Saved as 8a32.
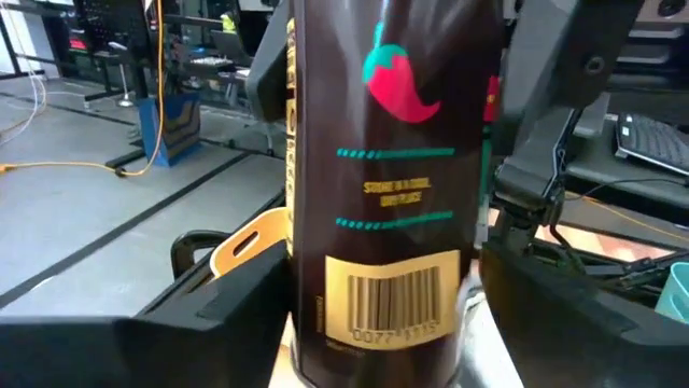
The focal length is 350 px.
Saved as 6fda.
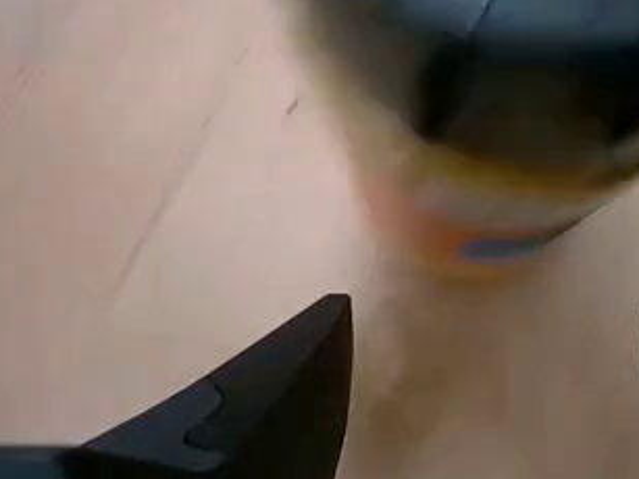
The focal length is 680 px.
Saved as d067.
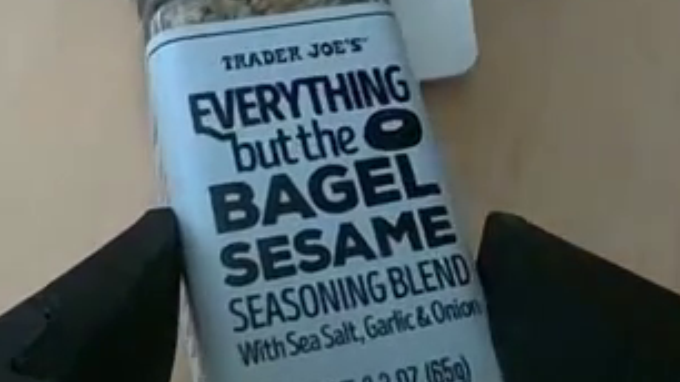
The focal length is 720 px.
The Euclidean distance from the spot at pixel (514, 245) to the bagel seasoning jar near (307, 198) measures three centimetres.
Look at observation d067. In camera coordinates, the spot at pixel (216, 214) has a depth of ten centimetres.
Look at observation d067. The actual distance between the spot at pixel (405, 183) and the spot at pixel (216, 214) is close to three centimetres.
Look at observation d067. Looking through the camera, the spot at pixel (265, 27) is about eleven centimetres away.
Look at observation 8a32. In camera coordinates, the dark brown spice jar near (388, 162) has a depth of seven centimetres.
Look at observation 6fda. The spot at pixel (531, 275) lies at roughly fourteen centimetres from the camera.
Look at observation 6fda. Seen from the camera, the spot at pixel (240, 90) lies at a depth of sixteen centimetres.
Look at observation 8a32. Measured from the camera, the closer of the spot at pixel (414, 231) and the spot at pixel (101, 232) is the spot at pixel (414, 231).
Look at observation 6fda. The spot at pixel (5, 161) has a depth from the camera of sixteen centimetres.
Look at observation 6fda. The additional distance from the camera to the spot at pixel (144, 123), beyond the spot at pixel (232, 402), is nine centimetres.
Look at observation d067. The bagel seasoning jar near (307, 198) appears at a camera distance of ten centimetres.
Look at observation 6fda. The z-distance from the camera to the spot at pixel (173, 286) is fifteen centimetres.
